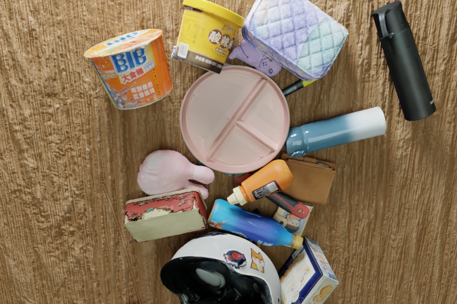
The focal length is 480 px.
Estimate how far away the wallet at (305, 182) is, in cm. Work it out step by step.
Edge pixels: (288, 166), (336, 166)
Real size across the view ≈ 10.9 cm
Size in pixels = 336 - 288 = 48 px
Depth = focal length * real size / size in pixels = 480 * 10.9 / 48 = 109.0 cm
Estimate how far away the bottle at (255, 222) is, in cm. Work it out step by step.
Edge pixels: (211, 210), (302, 245)
Real size across the view ≈ 22.0 cm
Size in pixels = sqrt((302 - 211)^2 + (245 - 210)^2) = 97 px
Depth = focal length * real size / size in pixels = 480 * 22.0 / 97 = 108.9 cm
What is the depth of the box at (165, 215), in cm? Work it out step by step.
Edge pixels: (124, 223), (205, 207)
Real size across the view ≈ 18.0 cm
Size in pixels = sqrt((205 - 124)^2 + (223 - 207)^2) = 83 px
Depth = focal length * real size / size in pixels = 480 * 18.0 / 83 = 104.1 cm
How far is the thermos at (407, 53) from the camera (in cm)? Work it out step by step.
Edge pixels: (386, 4), (421, 118)
Real size across the view ≈ 25.0 cm
Size in pixels = sqrt((421 - 386)^2 + (118 - 4)^2) = 119 px
Depth = focal length * real size / size in pixels = 480 * 25.0 / 119 = 100.8 cm
